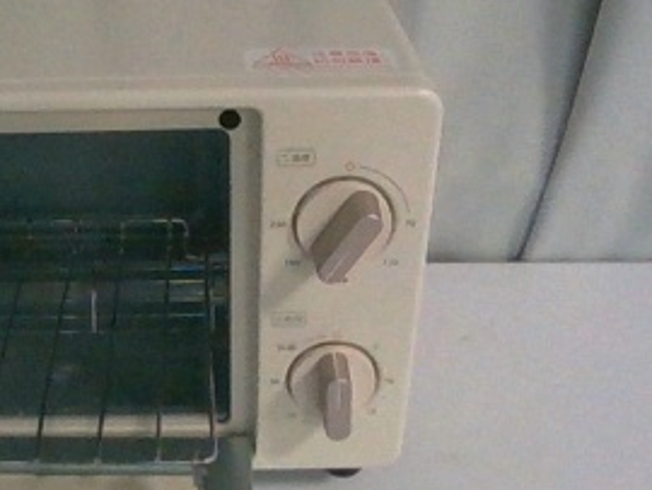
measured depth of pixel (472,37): 0.521 m
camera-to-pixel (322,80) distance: 0.326 m
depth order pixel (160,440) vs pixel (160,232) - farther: Pixel (160,232)
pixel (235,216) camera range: 0.343 m
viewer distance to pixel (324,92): 0.320 m
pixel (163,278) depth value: 0.496 m
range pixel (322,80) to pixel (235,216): 0.057 m
